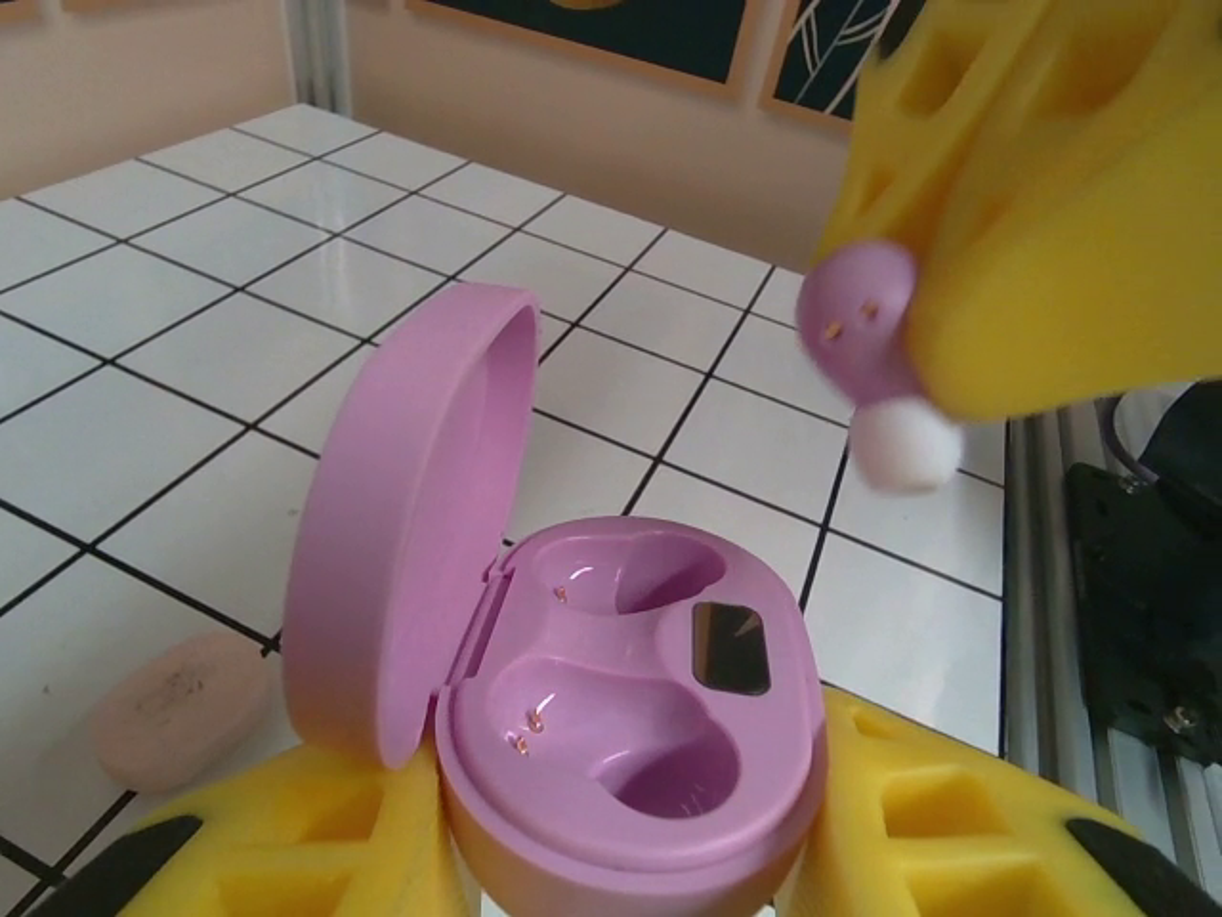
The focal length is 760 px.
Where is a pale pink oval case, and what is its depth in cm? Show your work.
Location: (182, 703)
Endpoints: (149, 661), (218, 761)
Span in pixels = sqrt((218 - 149)**2 + (761 - 661)**2) = 121 px
Real span ~ 4.4 cm
Distance = focal length * real span / span in pixels = 760 * 4.4 / 121 = 27.6 cm
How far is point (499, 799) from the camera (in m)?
0.067
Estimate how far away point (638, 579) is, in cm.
10.3
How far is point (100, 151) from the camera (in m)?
0.595
